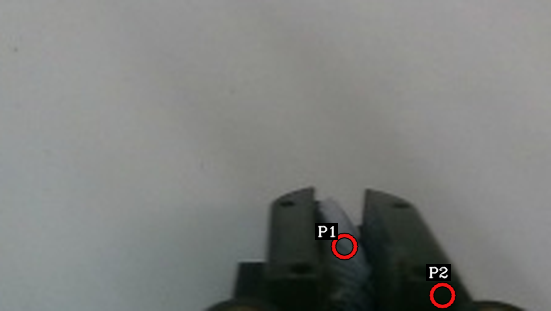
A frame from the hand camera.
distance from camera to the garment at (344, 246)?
91 millimeters.
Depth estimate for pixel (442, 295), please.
72 millimeters.
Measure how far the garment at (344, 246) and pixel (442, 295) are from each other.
23 millimeters.
